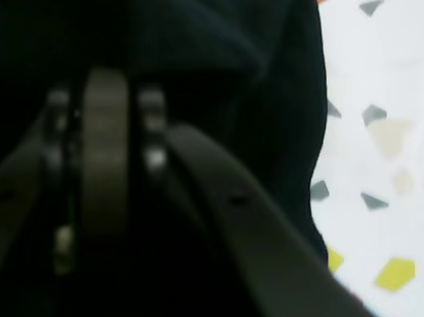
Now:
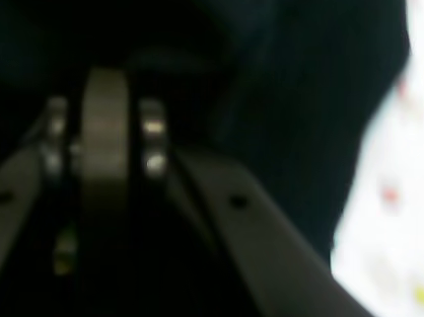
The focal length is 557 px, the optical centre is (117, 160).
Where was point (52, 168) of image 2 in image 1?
on the gripper
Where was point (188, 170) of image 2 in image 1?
on the gripper
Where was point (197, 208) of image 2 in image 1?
on the gripper
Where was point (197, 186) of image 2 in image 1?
on the gripper
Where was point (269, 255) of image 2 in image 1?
on the gripper
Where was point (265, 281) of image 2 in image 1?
on the gripper
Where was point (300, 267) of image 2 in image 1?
on the gripper
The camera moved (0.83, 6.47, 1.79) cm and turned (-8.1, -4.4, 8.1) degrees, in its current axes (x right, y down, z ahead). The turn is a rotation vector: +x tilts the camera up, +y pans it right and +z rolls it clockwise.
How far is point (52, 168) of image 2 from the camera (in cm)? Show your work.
Match in image 1: it moves with the camera, so can't triangulate
Depth by eye ~ 9.4 cm
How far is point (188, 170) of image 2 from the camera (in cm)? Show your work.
Match in image 1: it moves with the camera, so can't triangulate
Depth by eye ~ 9.3 cm
